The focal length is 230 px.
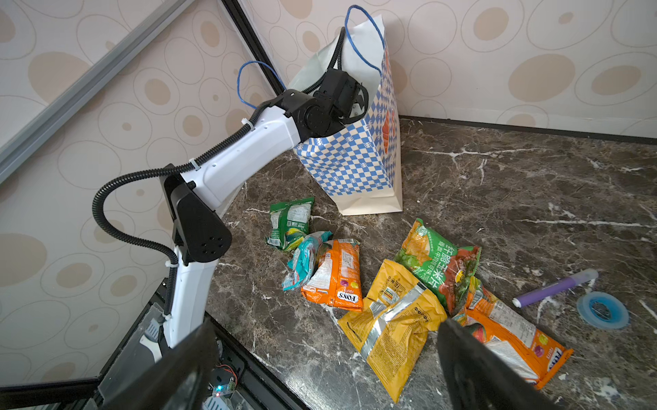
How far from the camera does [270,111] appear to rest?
0.368 m

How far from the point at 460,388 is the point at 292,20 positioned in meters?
0.802

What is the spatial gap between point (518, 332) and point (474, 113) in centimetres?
49.5

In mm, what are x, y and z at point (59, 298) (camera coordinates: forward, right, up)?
(535, -623, -207)

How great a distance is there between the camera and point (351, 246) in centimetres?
52.5

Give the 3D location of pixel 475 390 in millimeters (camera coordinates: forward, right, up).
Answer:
(73, 47, -55)

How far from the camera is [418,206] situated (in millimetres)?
550

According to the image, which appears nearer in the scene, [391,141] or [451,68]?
[391,141]

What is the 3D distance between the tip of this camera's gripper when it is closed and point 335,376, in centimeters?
44.3

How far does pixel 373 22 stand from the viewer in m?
0.473

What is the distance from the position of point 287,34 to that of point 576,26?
25.90 inches

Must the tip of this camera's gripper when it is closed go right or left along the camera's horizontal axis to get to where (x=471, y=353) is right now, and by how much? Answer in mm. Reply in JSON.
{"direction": "right", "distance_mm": 45}

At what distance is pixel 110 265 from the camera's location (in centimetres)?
60.1

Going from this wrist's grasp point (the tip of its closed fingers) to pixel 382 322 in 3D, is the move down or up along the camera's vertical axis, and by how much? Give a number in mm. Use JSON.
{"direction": "down", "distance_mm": 147}

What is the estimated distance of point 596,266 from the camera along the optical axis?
393 millimetres

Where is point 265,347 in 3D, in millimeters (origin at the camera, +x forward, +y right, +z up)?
(522, -141, -305)

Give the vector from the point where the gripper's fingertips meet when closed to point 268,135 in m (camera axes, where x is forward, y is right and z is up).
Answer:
(0.251, -0.089, 0.146)

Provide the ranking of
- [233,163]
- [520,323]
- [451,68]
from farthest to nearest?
1. [451,68]
2. [520,323]
3. [233,163]

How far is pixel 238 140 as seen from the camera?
1.110 ft

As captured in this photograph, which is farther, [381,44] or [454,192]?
[454,192]

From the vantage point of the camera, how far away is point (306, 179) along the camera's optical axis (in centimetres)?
71.4

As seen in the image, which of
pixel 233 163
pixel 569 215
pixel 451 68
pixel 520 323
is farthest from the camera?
pixel 451 68

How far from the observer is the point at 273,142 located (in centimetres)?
35.6

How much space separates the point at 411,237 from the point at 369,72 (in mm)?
335

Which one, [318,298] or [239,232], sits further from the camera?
[239,232]

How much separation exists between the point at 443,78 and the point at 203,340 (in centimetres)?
69.6

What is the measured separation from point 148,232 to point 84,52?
16.14 inches
